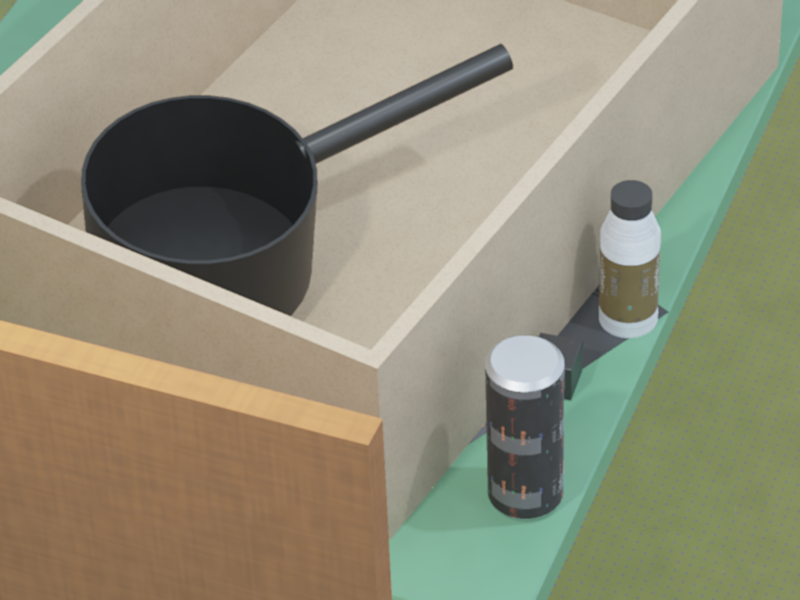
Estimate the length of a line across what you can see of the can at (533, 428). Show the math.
Physical size ≈ 5.2 cm
Edge pixels: (486, 428), (563, 428)
Apparent size = 563 − 486 = 77 px
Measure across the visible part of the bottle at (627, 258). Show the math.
Physical size ≈ 4.3 cm
Edge pixels: (600, 258), (659, 259)
Apparent size = √((659 − 600)² + (259 − 258)²) = 59 px
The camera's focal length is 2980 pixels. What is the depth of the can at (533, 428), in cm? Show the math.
Depth = focal length × physical size / apparent size = 2980 × 5.2 / 77 = 201.2 cm
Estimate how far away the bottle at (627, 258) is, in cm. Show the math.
Depth = focal length × physical size / apparent size = 2980 × 4.3 / 59 = 217.2 cm
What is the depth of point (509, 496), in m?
2.05
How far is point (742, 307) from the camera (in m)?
3.30
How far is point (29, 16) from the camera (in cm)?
249.8
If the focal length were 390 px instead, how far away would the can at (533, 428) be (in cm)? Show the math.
Depth = focal length × physical size / apparent size = 390 × 5.2 / 77 = 26.3 cm
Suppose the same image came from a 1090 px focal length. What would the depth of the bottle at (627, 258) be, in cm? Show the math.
Depth = focal length × physical size / apparent size = 1090 × 4.3 / 59 = 79.4 cm
